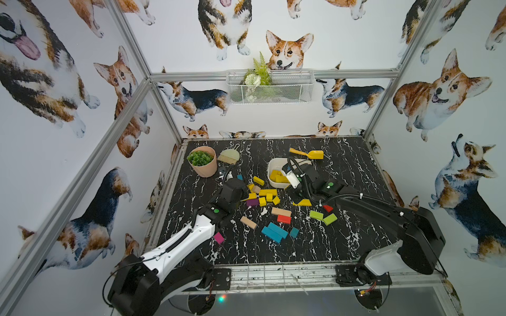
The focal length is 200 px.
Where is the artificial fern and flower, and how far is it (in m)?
(257, 81), 0.828 m
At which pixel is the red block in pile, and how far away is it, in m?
(281, 218), 0.904 m
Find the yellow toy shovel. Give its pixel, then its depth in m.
(313, 154), 1.153 m
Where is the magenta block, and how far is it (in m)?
(218, 237), 0.858 m
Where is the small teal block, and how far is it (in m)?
(294, 232), 0.857 m
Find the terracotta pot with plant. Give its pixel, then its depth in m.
(203, 159), 0.975 m
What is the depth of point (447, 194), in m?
0.739
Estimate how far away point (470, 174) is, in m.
0.656
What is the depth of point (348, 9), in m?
0.772
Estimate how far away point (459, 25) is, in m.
0.695
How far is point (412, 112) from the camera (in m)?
0.903
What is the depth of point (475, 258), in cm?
63.7
